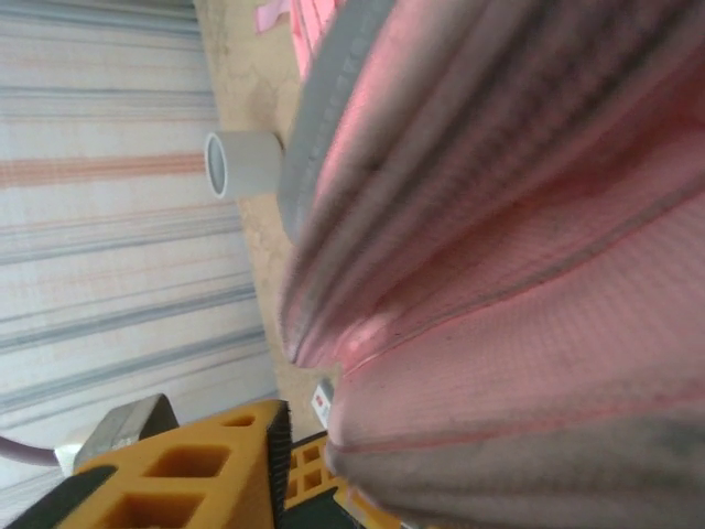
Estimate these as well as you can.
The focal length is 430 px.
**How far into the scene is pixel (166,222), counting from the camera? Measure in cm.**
68 centimeters

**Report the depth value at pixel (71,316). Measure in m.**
0.60 meters

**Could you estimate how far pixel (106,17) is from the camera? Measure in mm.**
658 millimeters

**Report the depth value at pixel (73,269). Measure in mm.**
610 millimeters

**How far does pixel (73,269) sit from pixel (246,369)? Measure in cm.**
30 centimeters

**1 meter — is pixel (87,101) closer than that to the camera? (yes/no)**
yes

